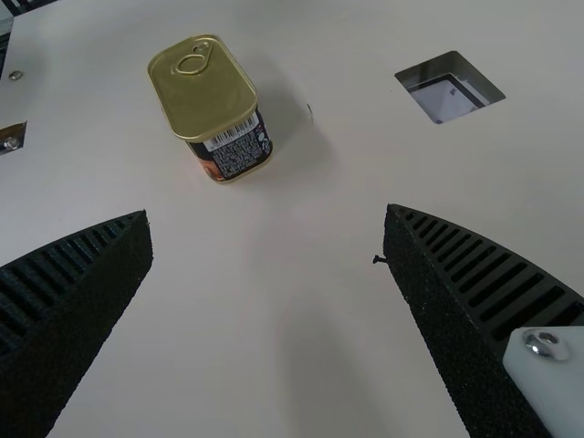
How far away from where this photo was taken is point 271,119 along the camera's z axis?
27.2 centimetres

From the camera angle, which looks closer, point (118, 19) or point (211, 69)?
point (211, 69)

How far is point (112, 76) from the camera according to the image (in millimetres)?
353

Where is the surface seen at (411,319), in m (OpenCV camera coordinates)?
(0.059, 0.050, 0.177)

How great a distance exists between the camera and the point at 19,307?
7.3cm

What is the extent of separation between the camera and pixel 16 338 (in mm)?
66

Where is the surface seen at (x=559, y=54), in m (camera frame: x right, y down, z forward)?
(0.182, -0.112, 0.241)

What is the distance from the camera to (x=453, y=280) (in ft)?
0.275

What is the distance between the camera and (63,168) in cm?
29.7

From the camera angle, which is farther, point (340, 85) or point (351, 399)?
point (340, 85)

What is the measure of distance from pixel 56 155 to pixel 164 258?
16.8 centimetres

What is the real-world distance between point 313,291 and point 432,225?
4.09 inches

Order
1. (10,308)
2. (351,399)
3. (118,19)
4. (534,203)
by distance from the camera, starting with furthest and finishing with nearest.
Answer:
(118,19), (534,203), (351,399), (10,308)

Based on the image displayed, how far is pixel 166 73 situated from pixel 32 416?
23.2cm

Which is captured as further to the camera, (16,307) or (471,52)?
(471,52)

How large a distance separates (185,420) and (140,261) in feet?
0.353

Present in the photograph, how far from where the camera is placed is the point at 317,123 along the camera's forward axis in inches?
10.15

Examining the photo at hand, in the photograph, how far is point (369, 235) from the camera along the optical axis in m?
0.204

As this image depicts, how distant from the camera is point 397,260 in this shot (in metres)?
0.116

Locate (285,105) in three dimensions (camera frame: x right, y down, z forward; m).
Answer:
(-0.006, -0.087, 0.276)

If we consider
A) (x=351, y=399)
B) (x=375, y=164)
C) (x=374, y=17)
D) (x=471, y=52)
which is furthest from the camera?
(x=374, y=17)

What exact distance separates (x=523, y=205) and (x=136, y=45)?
38.4 centimetres

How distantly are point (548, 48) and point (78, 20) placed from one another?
493mm
